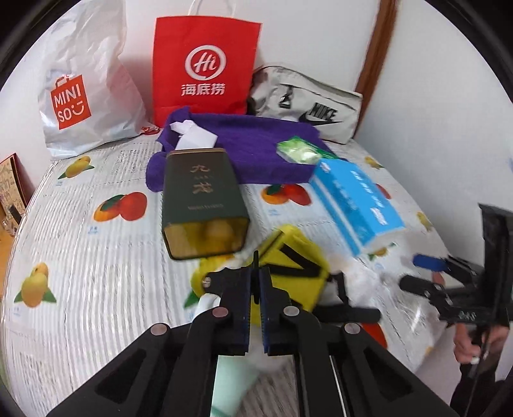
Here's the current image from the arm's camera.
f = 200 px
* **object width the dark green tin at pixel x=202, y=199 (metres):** 0.077
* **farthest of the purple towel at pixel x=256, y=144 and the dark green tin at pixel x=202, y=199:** purple towel
